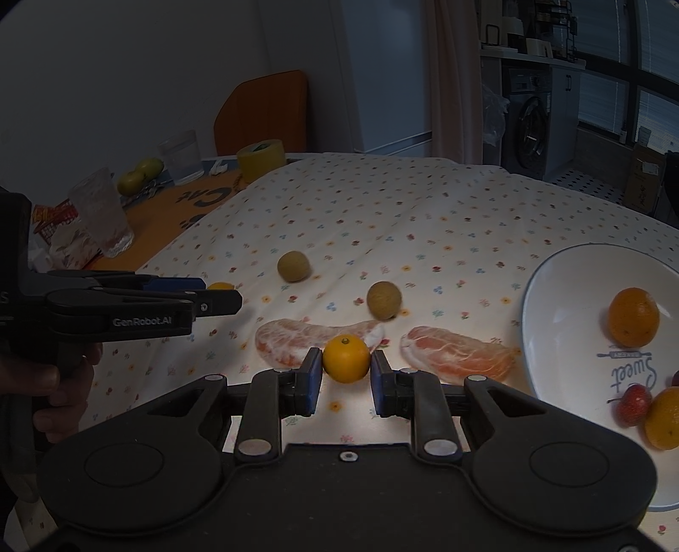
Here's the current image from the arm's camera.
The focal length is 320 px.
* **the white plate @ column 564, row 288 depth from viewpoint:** 18.8 centimetres
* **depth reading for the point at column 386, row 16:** 71.5 centimetres
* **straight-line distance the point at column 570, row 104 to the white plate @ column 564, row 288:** 235.8 centimetres
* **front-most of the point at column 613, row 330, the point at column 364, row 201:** the point at column 613, row 330
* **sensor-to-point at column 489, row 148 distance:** 128.7 centimetres
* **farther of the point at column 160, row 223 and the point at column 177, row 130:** the point at column 177, row 130
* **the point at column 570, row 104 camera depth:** 157.7 centimetres
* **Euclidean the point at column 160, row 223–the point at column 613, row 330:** 57.0 centimetres
